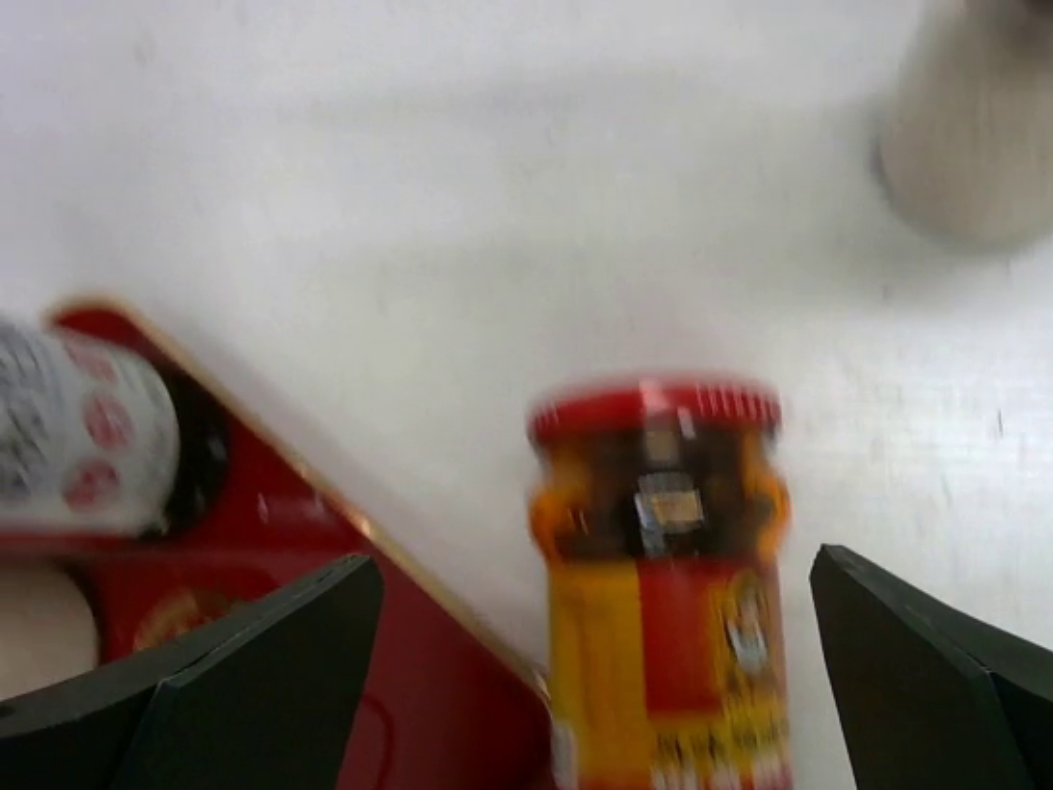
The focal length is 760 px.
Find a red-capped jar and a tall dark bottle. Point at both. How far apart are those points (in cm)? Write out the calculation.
Red-capped jar: pixel (661, 501), depth ≈ 16.8 cm
Tall dark bottle: pixel (112, 442), depth ≈ 21.2 cm
Offset across the image ≈ 15.3 cm
Depth offset = 21.2 − 16.8 = 4.4 cm
Distance = √(offset across the image² + depth offset²) = √(15.3² + 4.4²) = 15.9 cm
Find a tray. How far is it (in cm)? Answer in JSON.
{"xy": [447, 779], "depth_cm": 23.2}
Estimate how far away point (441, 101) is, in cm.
25.8
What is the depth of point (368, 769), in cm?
23.7
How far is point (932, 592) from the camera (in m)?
0.211
